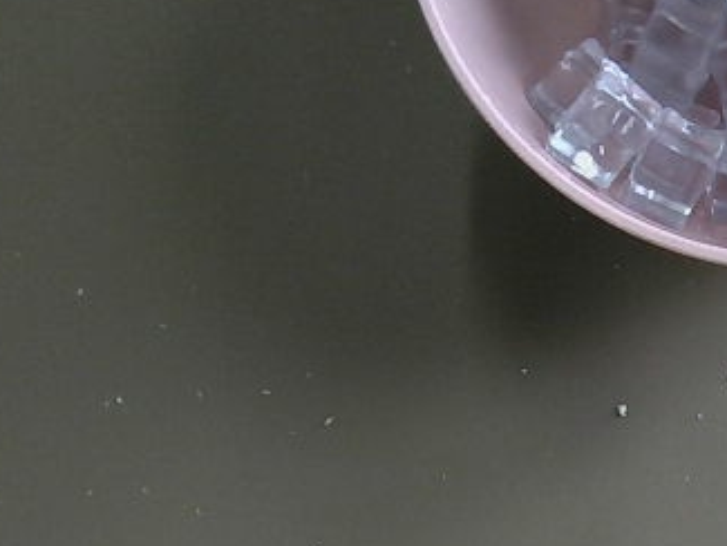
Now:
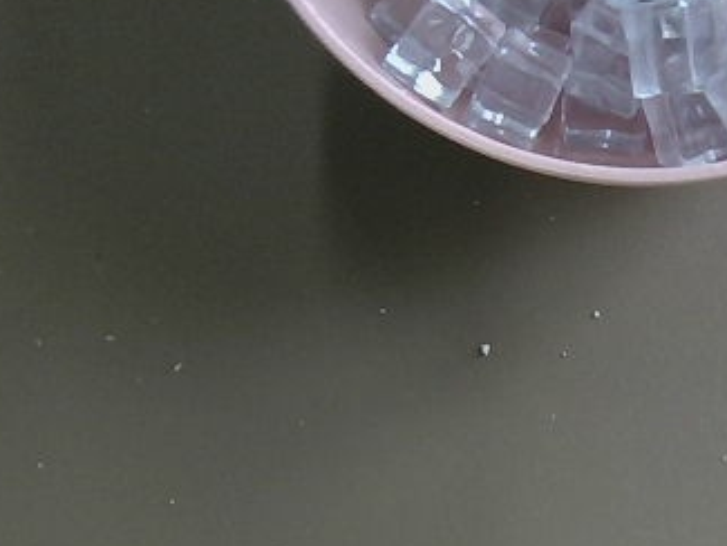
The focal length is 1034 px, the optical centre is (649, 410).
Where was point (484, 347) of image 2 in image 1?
[621, 408]
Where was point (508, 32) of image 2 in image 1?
[664, 112]
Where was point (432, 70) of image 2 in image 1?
[592, 152]
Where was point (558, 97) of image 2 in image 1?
[710, 176]
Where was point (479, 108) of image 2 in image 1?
[633, 186]
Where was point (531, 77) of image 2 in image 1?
[684, 157]
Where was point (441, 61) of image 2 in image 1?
[603, 146]
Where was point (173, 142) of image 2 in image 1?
[329, 205]
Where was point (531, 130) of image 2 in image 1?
[683, 209]
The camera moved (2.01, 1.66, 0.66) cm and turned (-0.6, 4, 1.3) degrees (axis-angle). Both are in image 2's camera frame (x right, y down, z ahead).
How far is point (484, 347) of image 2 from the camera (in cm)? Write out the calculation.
Match in image 1: (621, 408)
Lens distortion: small
Corrected for the turn = (621, 408) rotated by (0.6, -4, -1.3) degrees = (548, 399)
Shift in x = 548 - 484 = 64 px
Pixels from centre = 548 - 649 = -101 px
Depth = (focal length * move right - pixels from centre * move ahead) / shift = (1034 * 2.01 - (-101) * 0.66) / 64 = (2078.34 - (-66.66)) / 64 = 2145 / 64 = 33.5 cm
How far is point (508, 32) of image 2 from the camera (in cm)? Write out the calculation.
Match in image 1: (664, 112)
Lens distortion: small
Corrected for the turn = (664, 112) rotated by (0.6, -4, -1.3) degrees = (585, 100)
Shift in x = 585 - 508 = 77 px
Pixels from centre = 585 - 649 = -64 px
Depth = (focal length * move right - pixels from centre * move ahead) / shift = (1034 * 2.01 - (-64) * 0.66) / 77 = (2078.34 - (-42.24)) / 77 = 2120.58 / 77 = 27.5 cm
